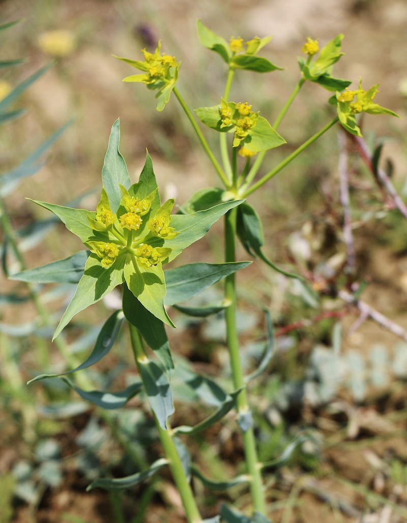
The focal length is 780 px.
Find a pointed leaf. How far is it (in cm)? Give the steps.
Location: (99, 345)
Edges: (27, 384), (123, 318)
Size in pixels = √((123 - 27)² + (384 - 318)²) = 116 px
Real size ≈ 3.6 cm
Distance from the camera = focal length · real size / size in pixels = 780 · 3.6 / 116 = 24.2 cm
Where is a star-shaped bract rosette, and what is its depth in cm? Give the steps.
Location: (131, 236)
Edges: (54, 336), (151, 159)
Size in pixels = √((151 - 54)² + (336 - 159)²) = 202 px
Real size ≈ 5.7 cm
Distance from the camera = focal length · real size / size in pixels = 780 · 5.7 / 202 = 22.0 cm
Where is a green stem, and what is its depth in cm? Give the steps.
Location: (237, 367)
Edges: (227, 214), (258, 511)
Size in pixels = √((258 - 227)² + (511 - 214)²) = 299 px
Real size ≈ 10.3 cm
Distance from the camera = focal length · real size / size in pixels = 780 · 10.3 / 299 = 26.9 cm
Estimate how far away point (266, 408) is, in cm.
37.2
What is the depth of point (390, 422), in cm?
36.9
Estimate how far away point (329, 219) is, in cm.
35.0
